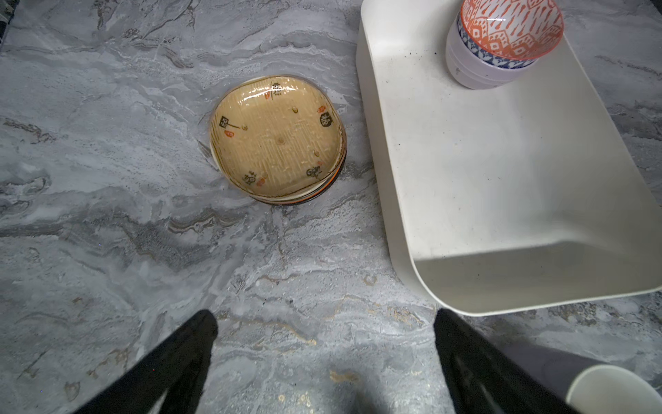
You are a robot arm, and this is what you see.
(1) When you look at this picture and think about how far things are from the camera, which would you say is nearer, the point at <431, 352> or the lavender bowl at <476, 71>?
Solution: point at <431, 352>
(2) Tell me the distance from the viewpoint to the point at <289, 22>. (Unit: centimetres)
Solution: 37.5
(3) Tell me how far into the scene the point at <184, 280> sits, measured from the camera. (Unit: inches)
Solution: 9.8
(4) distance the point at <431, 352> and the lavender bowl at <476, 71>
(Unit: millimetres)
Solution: 315
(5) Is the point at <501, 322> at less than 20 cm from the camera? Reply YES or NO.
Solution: NO
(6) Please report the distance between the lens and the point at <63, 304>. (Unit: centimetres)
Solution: 23.6
